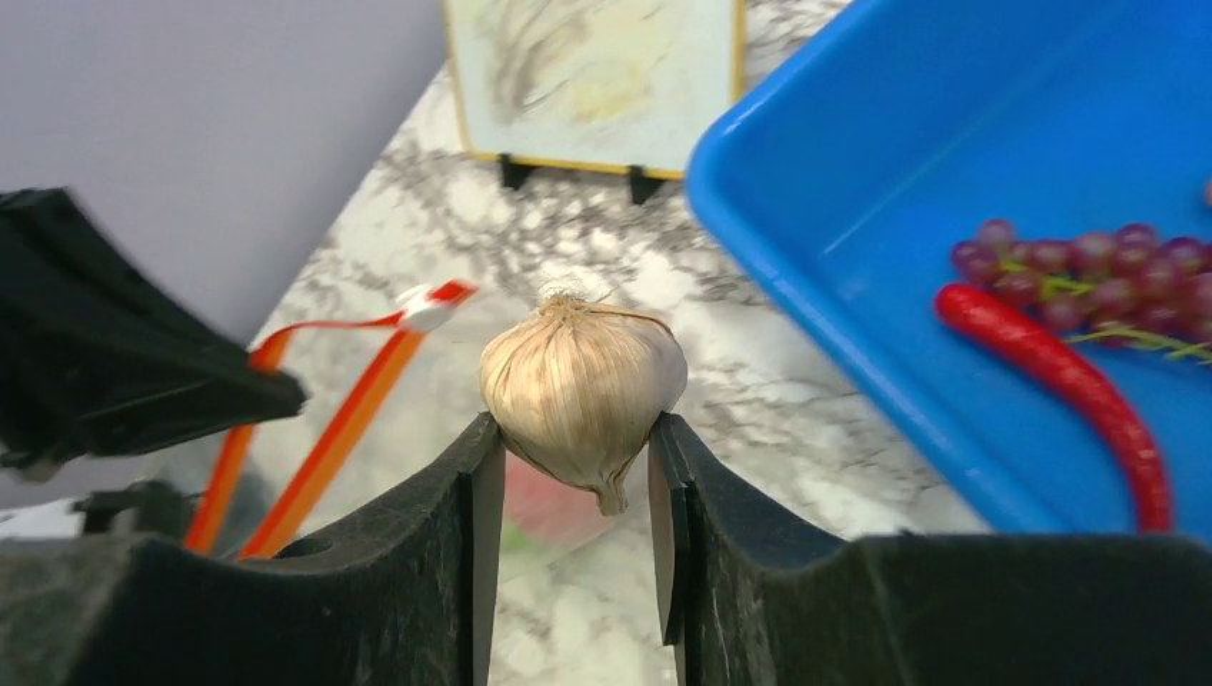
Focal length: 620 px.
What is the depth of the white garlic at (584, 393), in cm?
13.6
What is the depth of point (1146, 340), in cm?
28.4
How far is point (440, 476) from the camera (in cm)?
10.0
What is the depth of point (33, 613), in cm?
3.1
